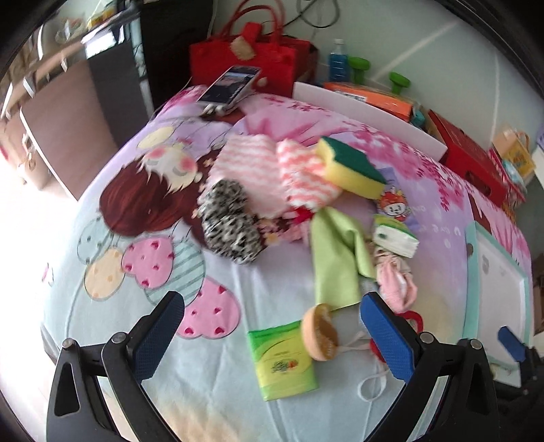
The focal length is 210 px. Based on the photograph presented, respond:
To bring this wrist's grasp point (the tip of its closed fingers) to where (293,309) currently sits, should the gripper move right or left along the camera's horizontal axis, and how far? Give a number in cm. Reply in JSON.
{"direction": "right", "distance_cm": 2.1}

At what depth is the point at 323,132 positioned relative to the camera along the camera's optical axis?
0.33 metres

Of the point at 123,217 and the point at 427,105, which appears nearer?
the point at 123,217

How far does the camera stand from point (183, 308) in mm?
103

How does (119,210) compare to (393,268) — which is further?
(119,210)

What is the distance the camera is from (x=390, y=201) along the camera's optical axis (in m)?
0.24

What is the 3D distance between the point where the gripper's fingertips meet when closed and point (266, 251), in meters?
0.08

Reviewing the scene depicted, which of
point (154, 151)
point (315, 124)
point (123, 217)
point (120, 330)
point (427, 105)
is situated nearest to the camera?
point (120, 330)

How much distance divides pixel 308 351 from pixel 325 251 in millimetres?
89

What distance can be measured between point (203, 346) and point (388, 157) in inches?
15.75

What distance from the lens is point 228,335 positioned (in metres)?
0.17

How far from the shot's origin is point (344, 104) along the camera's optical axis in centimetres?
38.5

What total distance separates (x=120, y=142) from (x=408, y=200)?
918 millimetres

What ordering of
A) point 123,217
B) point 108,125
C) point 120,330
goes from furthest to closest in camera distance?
1. point 108,125
2. point 123,217
3. point 120,330

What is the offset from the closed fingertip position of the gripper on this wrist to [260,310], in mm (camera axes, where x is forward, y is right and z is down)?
(52, -10, 35)

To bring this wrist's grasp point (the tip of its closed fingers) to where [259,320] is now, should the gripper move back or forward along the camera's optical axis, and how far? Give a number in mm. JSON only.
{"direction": "forward", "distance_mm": 47}

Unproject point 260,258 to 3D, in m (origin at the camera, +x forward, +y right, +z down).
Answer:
(0.207, -0.011, 0.025)

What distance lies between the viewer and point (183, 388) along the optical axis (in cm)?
13.8

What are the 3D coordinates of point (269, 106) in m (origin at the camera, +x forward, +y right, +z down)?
(0.362, -0.003, -0.255)

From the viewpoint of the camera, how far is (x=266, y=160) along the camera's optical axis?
0.26 meters

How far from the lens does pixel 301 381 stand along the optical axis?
134 mm

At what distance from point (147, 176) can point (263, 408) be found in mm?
292

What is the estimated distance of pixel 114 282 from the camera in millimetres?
172

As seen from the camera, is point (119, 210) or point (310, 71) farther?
point (310, 71)

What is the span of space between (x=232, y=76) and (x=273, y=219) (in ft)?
1.16

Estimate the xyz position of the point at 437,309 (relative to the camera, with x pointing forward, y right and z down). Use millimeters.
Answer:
(188, 209, 95)

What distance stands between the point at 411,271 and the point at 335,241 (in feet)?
0.41
